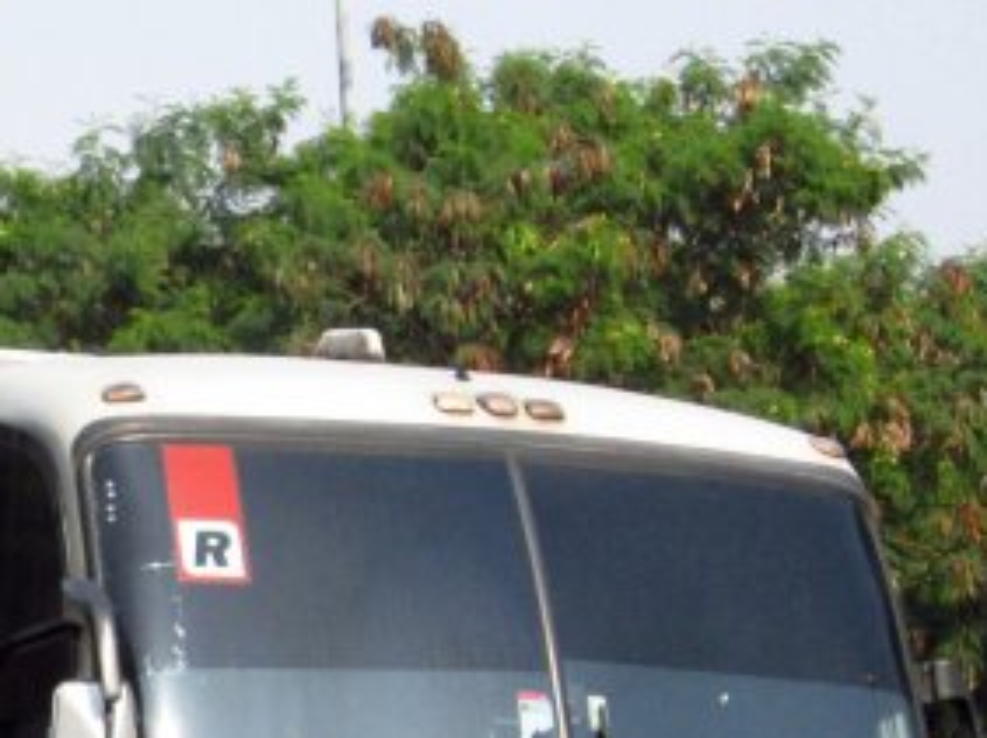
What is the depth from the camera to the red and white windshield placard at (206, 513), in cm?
1136.7
